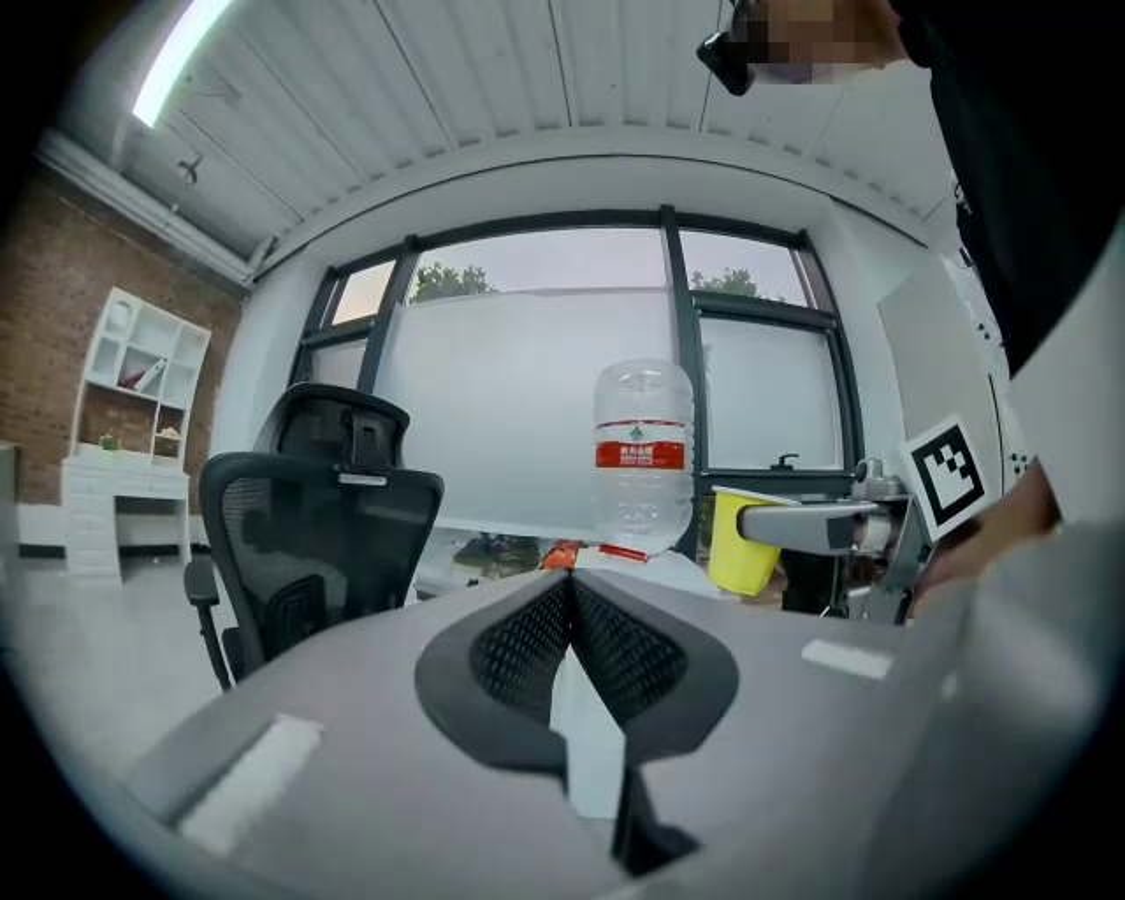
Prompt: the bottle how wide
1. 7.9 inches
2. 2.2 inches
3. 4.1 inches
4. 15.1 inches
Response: 1.

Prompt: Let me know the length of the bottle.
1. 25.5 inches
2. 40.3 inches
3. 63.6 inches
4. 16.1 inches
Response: 4.

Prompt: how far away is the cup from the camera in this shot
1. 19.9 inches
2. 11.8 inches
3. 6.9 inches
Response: 3.

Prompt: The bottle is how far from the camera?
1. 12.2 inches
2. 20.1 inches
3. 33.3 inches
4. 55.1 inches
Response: 2.

